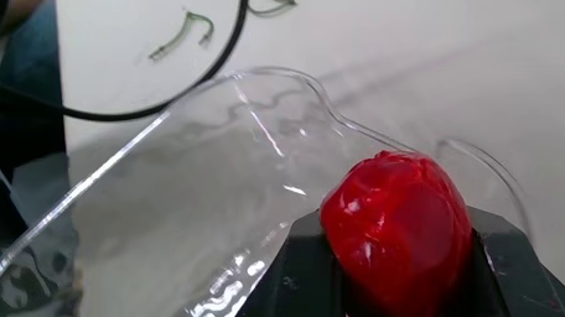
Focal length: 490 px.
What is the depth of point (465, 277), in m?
0.074
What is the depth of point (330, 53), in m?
0.307
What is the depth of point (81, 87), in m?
0.351
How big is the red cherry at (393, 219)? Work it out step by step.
Physical size ≈ 2.5 cm
Endpoints: (354, 166), (449, 296)
Size in pixels = √((449 − 354)² + (296 − 166)²) = 161 px
